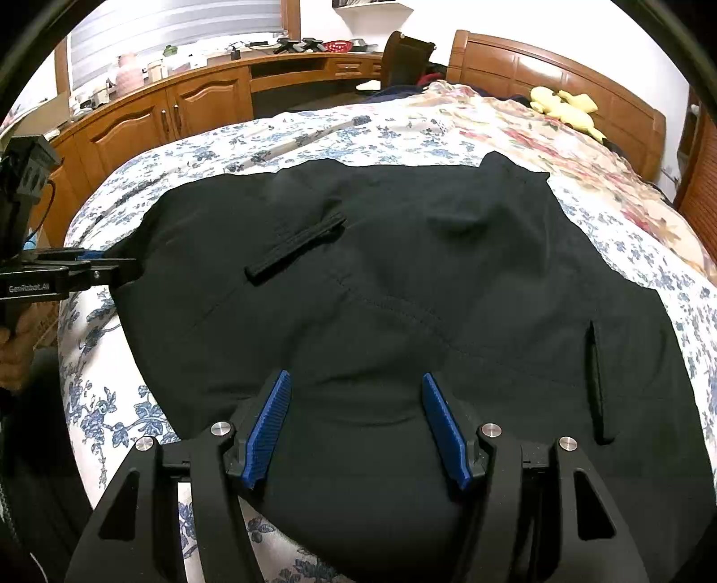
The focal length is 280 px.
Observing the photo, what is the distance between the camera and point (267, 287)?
153mm

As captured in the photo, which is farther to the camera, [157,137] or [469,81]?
[469,81]

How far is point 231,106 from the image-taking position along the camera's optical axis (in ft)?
2.80

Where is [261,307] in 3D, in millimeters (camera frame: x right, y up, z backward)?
(-49, -1, -145)

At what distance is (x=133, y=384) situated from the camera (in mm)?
126

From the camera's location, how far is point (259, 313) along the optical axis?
144mm

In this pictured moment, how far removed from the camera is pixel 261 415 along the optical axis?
84 mm

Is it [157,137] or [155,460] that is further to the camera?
[157,137]

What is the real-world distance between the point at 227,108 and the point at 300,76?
433mm

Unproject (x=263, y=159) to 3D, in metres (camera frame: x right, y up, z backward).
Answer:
(-0.125, 0.203, -0.344)

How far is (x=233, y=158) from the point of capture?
13.85 inches

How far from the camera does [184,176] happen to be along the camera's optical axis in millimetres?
320

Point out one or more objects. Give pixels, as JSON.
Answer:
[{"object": "large black garment", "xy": [403, 287]}, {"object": "blue-flowered bed cover", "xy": [112, 403]}]

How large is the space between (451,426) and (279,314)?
0.10 m

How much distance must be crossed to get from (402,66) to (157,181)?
3.904 ft

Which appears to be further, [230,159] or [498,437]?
[230,159]

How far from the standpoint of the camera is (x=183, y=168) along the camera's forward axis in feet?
1.11

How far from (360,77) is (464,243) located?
5.603ft
